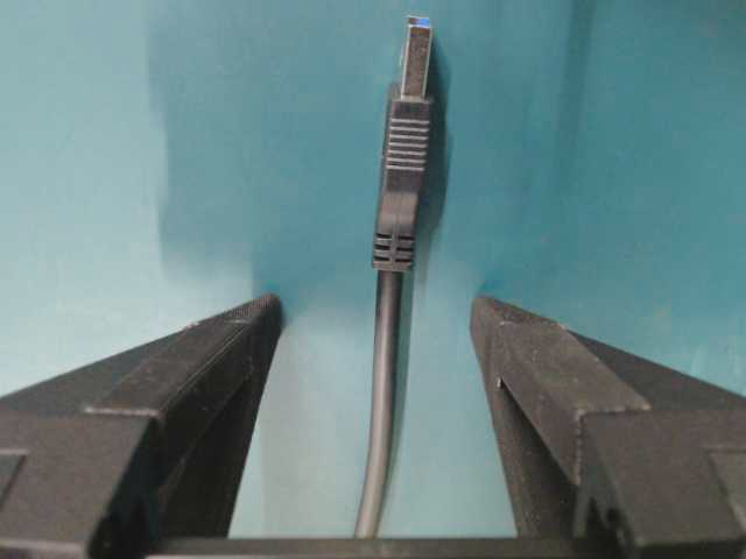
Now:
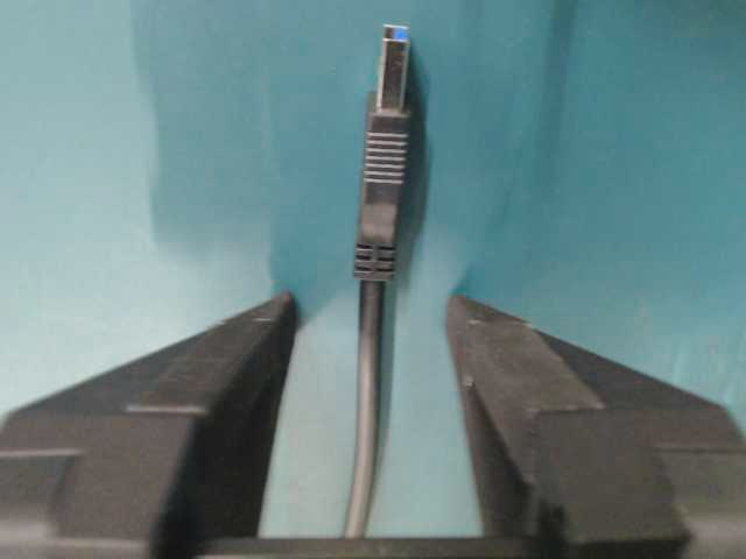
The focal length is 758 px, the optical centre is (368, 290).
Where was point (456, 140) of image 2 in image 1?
[476, 136]
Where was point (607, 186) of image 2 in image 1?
[626, 185]
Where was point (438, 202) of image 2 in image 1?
[457, 198]
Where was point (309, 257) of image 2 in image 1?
[328, 252]
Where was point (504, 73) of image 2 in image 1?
[524, 70]
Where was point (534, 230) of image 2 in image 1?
[552, 227]
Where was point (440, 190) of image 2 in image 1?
[459, 186]
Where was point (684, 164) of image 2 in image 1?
[703, 163]
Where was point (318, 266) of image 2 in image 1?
[337, 261]
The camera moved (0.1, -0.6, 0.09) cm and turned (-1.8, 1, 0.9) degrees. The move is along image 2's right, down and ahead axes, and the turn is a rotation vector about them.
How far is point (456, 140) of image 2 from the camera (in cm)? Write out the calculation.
Match in image 1: (476, 136)
Lens distortion: small
Without the rotation = (476, 136) rotated by (1.8, -1, -0.9) degrees = (461, 110)
Parallax in y = 110 - 140 = -30 px
Pixels from centre = 110 - 290 = -180 px
Depth = (focal length * move down - pixels from centre * move ahead) / parallax = (758 * (-0.6) - (-180) * 0.09) / (-30) = (-454.8 - (-16.2)) / (-30) = -438.6 / (-30) = 14.6 cm
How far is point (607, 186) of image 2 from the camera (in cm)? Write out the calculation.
Match in image 1: (626, 185)
Lens distortion: small
Without the rotation = (626, 185) rotated by (1.8, -1, -0.9) degrees = (611, 157)
Parallax in y = 157 - 186 = -29 px
Pixels from centre = 157 - 290 = -133 px
Depth = (focal length * move down - pixels from centre * move ahead) / parallax = (758 * (-0.6) - (-133) * 0.09) / (-29) = (-454.8 - (-11.97)) / (-29) = -442.83 / (-29) = 15.3 cm
